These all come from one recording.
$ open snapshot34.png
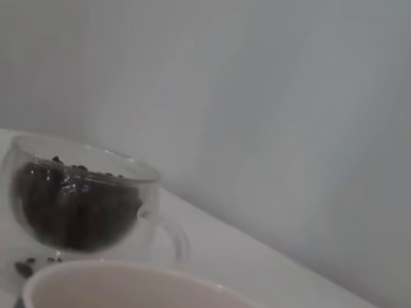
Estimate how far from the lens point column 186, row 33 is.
724 mm
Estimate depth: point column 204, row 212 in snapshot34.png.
683 mm
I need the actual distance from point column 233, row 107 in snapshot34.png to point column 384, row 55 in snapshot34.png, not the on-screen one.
166 mm
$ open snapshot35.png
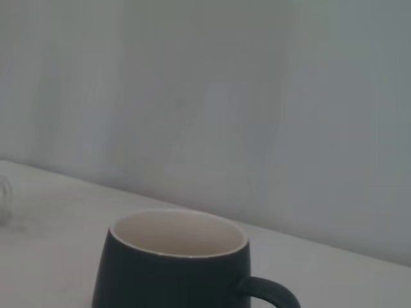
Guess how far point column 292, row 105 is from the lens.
499 mm
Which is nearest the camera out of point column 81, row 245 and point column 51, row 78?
Point column 81, row 245
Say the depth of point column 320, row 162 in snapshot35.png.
496 mm
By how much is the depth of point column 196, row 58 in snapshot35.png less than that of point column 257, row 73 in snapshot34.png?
115 mm
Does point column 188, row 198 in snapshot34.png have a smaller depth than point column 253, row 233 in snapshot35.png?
No
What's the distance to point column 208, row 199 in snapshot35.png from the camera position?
568 mm
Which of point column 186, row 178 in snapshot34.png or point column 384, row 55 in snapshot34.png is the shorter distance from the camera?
Point column 384, row 55 in snapshot34.png
